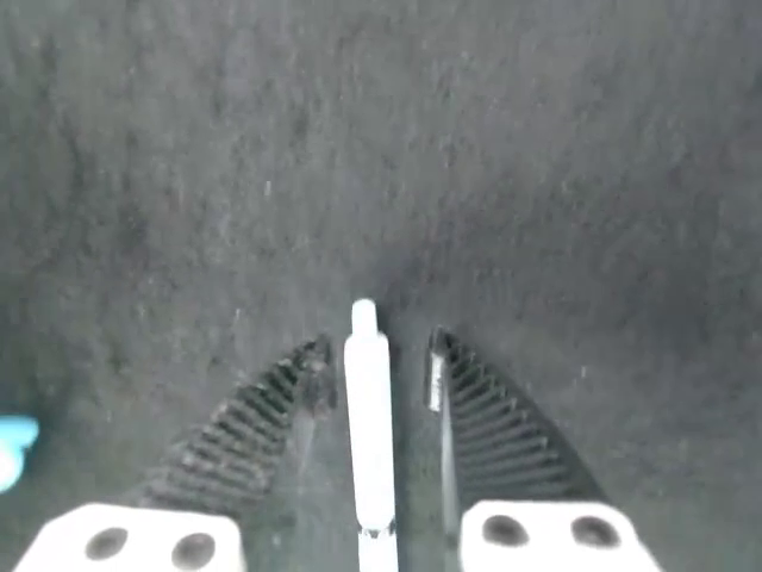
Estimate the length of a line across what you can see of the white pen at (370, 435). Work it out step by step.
True size ≈ 1.0 cm
Endpoints: (350, 436), (392, 435)
Apparent size = sqrt((392 - 350)^2 + (436 - 435)^2) = 42 px
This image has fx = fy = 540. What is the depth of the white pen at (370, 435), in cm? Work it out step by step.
Distance from the camera = focal length * true size / apparent size = 540 * 1.0 / 42 = 12.9 cm
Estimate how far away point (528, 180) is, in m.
0.121
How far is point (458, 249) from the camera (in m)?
0.128
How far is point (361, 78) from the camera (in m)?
0.115
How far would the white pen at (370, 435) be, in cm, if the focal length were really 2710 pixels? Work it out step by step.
Distance from the camera = focal length * true size / apparent size = 2710 * 1.0 / 42 = 64.5 cm
